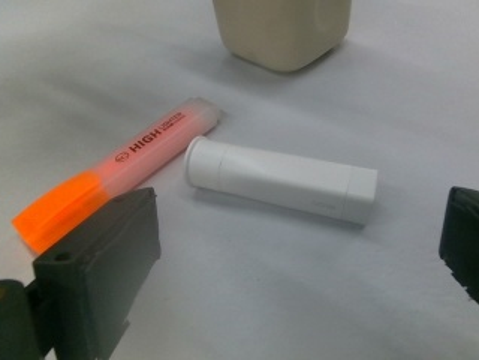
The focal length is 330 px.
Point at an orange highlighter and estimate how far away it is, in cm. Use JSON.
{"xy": [51, 216], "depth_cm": 14.9}
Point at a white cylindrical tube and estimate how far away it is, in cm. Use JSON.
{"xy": [330, 189], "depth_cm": 13.9}
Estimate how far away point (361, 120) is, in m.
0.196
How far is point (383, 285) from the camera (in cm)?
12.9
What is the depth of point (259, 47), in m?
0.222
